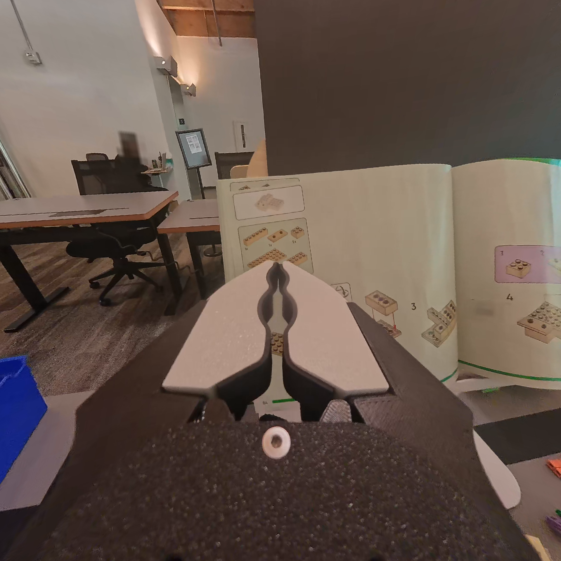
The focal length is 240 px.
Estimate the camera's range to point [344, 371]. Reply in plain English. Point [344, 371] lies at roughly 6.8 cm from the camera.
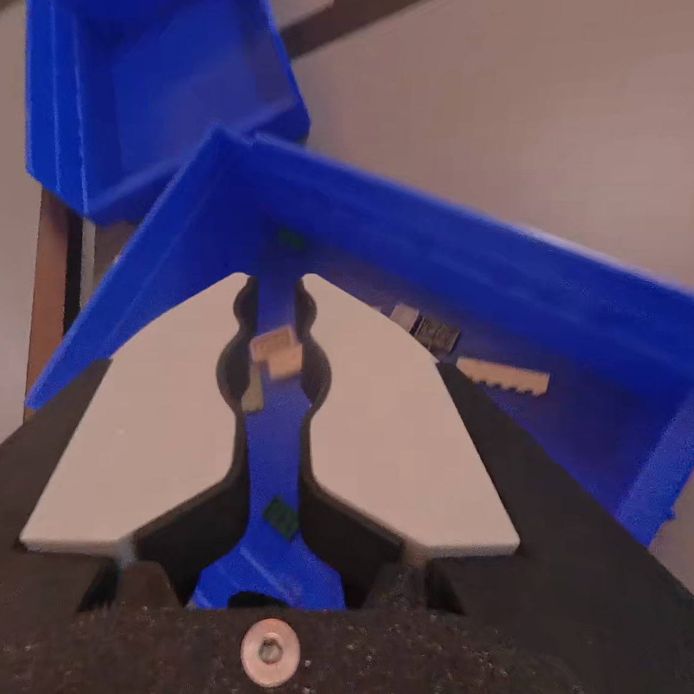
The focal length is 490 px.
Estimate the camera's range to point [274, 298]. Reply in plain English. Point [274, 298] lies at roughly 35.8 cm from the camera.
